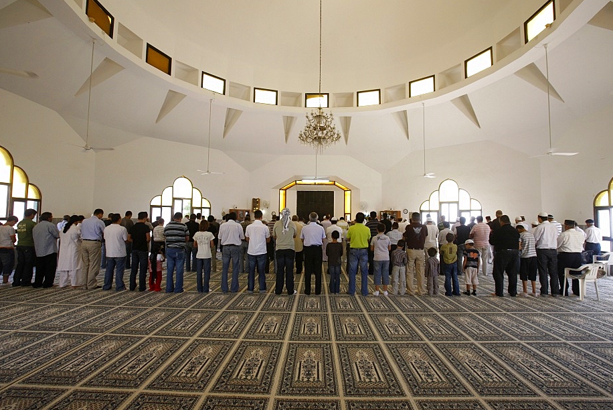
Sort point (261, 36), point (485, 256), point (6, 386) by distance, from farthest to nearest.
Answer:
point (261, 36) → point (485, 256) → point (6, 386)

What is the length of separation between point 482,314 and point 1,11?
416 inches

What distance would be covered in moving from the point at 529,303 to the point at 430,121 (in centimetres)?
861

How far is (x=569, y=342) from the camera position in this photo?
322 centimetres

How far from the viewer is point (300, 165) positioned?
578 inches

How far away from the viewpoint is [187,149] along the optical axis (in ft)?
42.4

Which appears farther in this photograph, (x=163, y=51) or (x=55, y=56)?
(x=163, y=51)

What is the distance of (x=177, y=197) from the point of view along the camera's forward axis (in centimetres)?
1252

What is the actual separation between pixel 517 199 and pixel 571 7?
6.49 meters

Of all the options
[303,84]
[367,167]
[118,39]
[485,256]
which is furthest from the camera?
[367,167]

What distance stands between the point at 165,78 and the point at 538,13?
10385mm

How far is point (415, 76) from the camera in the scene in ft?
35.7

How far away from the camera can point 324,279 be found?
6557 millimetres

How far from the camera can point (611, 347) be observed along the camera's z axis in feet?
10.2

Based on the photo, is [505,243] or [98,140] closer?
[505,243]

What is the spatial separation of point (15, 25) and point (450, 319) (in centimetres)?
994

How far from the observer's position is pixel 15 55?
6.88 metres

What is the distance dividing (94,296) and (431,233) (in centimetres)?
650

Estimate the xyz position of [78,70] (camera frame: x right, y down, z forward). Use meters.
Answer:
(-6.21, -3.66, 8.07)

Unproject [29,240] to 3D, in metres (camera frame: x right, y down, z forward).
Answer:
(-5.24, 0.68, 5.59)

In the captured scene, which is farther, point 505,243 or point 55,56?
point 55,56

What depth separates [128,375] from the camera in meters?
2.47

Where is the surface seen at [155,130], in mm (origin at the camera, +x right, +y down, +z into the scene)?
(-5915, -2907, 11564)
